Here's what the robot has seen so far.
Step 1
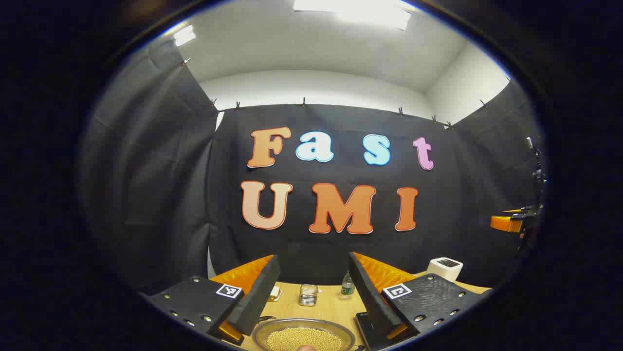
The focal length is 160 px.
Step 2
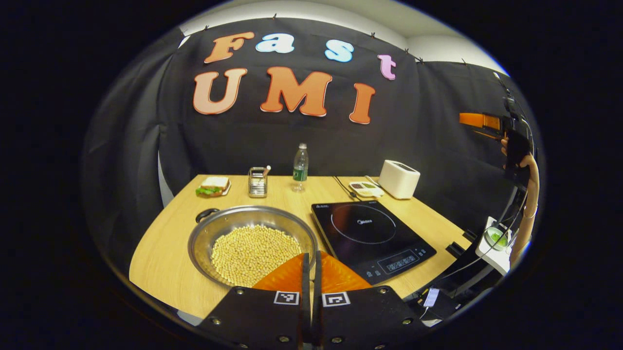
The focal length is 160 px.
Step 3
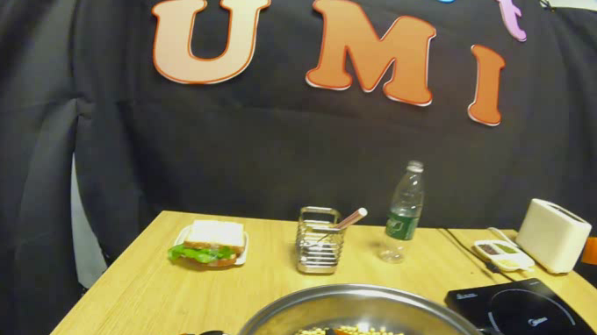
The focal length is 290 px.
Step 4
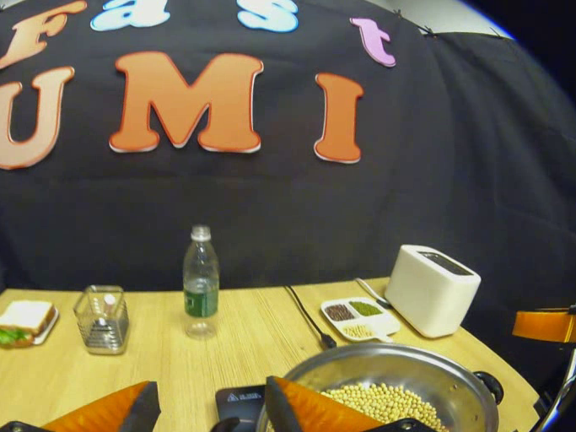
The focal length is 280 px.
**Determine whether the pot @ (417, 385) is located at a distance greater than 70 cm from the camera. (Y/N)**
N

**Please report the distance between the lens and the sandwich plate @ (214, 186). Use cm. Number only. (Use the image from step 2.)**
53.4

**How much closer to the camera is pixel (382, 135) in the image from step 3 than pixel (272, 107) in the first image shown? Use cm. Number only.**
26.6

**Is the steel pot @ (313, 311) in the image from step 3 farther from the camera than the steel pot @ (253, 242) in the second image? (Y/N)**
N

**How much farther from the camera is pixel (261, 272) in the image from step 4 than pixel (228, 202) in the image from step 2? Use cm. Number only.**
22.6

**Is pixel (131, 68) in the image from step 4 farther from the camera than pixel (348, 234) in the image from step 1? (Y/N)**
N

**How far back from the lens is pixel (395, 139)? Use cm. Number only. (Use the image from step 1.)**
86.4

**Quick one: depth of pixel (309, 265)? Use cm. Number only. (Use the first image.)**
77.8

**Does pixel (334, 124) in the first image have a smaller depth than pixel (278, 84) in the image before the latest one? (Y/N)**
N

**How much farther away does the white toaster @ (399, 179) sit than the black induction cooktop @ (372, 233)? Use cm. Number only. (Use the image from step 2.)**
26.1

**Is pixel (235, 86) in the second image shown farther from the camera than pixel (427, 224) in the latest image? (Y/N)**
N

